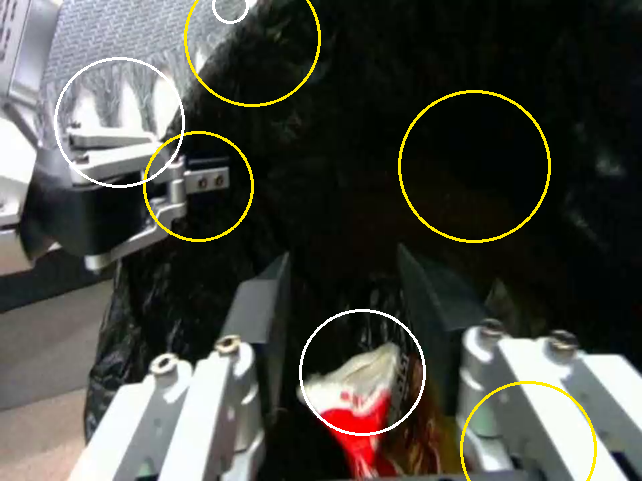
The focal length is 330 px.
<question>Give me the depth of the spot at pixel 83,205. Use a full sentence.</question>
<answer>The distance from the camera to the spot at pixel 83,205 comes out to 15.5 centimetres.</answer>
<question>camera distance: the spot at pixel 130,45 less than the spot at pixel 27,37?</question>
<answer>no</answer>
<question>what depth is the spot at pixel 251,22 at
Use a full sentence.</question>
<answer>The spot at pixel 251,22 is at a depth of 19.2 centimetres.</answer>
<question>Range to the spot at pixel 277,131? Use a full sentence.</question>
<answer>From where the picture was taken, the spot at pixel 277,131 is about 23.3 centimetres away.</answer>
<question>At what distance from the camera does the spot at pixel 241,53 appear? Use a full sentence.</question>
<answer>The spot at pixel 241,53 is at a depth of 20.1 centimetres.</answer>
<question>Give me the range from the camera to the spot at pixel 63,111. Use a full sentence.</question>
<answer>The camera sees the spot at pixel 63,111 at a depth of 40.8 centimetres.</answer>
